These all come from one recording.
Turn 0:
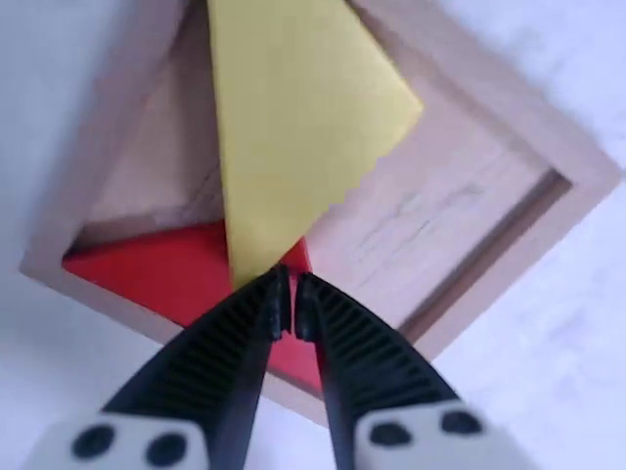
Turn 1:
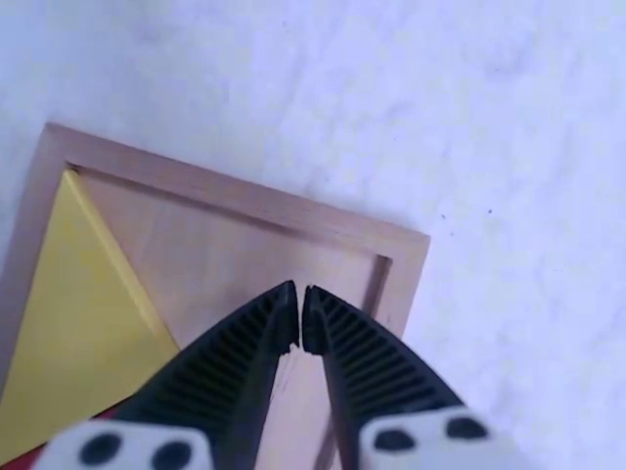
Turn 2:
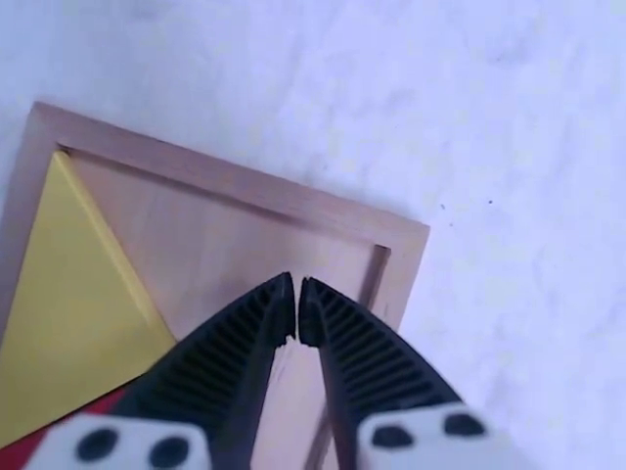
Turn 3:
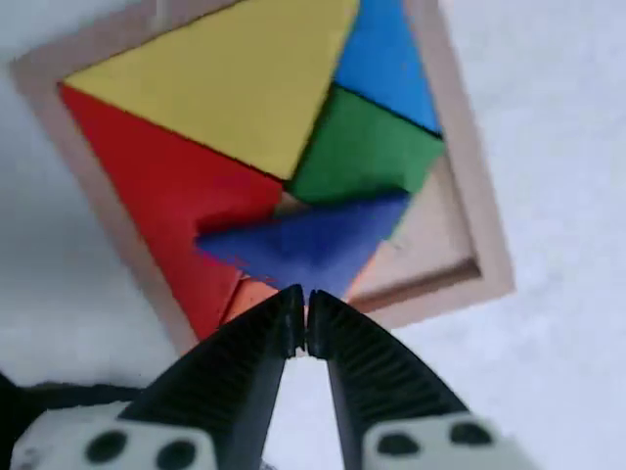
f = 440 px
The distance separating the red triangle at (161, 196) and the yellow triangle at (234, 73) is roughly 4.3 centimeters.
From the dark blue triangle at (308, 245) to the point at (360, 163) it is 3.0 centimeters.
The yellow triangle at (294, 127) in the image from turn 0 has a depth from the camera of 11.3 centimeters.
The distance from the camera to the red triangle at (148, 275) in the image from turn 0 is 13.8 centimeters.
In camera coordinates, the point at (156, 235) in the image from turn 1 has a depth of 14.0 centimeters.
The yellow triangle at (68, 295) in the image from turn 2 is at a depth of 13.6 centimeters.
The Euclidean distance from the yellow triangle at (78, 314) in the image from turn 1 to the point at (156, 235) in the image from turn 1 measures 3.4 centimeters.
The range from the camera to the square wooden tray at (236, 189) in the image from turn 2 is 13.7 centimeters.
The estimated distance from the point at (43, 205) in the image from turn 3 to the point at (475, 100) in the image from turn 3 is 14.1 centimeters.
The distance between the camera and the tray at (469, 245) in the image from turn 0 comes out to 13.5 centimeters.
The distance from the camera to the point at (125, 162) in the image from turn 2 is 13.3 centimeters.
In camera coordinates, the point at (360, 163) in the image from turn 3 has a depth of 13.3 centimeters.
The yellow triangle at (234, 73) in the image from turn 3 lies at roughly 12.3 centimeters from the camera.
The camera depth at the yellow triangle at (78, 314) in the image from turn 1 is 13.8 centimeters.
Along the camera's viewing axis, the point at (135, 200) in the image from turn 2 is 13.7 centimeters out.
